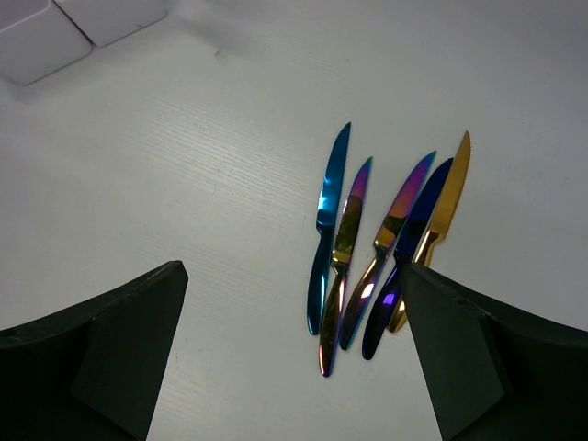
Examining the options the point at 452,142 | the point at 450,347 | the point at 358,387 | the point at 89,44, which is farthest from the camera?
the point at 89,44

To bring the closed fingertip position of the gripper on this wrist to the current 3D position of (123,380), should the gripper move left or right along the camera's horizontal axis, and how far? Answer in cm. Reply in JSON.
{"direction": "left", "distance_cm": 4.6}

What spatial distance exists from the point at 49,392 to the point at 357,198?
0.317 meters

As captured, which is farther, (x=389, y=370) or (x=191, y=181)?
(x=191, y=181)

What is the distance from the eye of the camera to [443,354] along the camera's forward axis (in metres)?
0.106

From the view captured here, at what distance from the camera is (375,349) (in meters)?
0.333

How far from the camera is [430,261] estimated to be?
34.5cm

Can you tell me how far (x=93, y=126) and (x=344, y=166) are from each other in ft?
0.904

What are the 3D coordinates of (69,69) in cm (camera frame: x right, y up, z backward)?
(-25.1, 17.0, -40.6)

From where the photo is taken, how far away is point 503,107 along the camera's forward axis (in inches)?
14.68

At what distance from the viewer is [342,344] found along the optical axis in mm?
335

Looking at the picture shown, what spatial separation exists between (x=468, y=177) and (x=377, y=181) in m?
0.091

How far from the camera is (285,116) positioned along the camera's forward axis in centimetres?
38.2

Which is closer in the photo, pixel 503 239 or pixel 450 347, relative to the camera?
pixel 450 347

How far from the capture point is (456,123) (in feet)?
1.220

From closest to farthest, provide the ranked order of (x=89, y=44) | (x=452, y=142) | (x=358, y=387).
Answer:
(x=358, y=387) → (x=452, y=142) → (x=89, y=44)

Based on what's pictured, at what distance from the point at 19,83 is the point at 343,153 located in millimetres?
365

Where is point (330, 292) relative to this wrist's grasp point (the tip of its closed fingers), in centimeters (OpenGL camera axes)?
(3.7, -4.9, -19.6)

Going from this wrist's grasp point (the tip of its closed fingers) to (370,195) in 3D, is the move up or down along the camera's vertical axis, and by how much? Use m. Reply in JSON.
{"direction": "up", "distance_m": 0.045}

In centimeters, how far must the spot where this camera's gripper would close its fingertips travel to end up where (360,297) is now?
21.0

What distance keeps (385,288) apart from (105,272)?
0.905 feet

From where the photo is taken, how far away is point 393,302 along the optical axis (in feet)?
1.106

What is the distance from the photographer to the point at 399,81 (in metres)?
0.383

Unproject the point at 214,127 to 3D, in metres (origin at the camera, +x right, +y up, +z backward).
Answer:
(-0.081, 0.097, -0.384)

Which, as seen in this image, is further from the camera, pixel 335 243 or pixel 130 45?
pixel 130 45

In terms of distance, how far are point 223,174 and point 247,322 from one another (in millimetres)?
151

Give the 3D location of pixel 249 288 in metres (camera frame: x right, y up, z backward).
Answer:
(-0.040, -0.067, -0.351)
